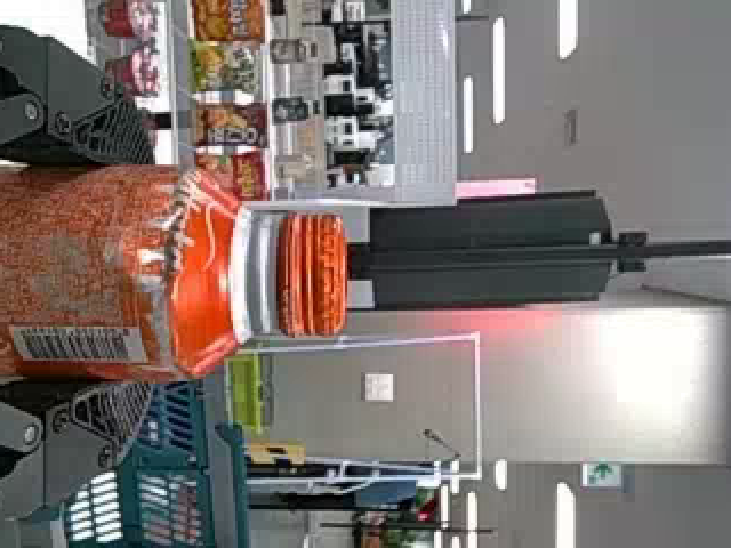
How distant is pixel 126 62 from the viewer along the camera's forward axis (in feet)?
4.619

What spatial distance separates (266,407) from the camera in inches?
82.88

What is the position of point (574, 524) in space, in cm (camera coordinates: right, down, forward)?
(157.2, 189.1, 382.4)

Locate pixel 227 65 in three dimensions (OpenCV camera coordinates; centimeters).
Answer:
(-42.6, -64.5, 149.1)

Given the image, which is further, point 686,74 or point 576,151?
point 576,151

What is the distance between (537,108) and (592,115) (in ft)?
3.117

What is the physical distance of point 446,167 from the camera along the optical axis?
63.49 inches

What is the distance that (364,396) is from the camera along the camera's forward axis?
2303mm

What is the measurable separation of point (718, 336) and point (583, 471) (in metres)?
1.504

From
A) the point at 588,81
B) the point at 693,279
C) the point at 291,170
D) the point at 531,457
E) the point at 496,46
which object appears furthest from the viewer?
the point at 496,46

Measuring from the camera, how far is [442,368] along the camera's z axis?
2.274 m

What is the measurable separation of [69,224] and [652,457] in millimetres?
2633

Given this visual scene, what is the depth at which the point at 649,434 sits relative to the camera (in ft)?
7.341

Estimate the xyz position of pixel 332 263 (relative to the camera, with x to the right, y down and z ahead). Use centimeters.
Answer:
(-1.0, -0.3, 15.3)

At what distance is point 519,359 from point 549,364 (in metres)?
0.129

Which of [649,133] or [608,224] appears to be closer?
[608,224]

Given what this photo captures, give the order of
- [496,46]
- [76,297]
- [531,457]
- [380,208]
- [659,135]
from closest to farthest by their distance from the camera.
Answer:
[76,297] → [380,208] → [531,457] → [659,135] → [496,46]

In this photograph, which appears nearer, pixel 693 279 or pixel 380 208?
pixel 380 208

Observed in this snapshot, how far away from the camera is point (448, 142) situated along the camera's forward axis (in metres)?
1.607

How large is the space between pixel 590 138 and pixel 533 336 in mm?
2188

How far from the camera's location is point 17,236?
128 mm

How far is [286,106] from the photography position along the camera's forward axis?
1.386 meters

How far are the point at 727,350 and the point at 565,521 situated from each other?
2.231 metres
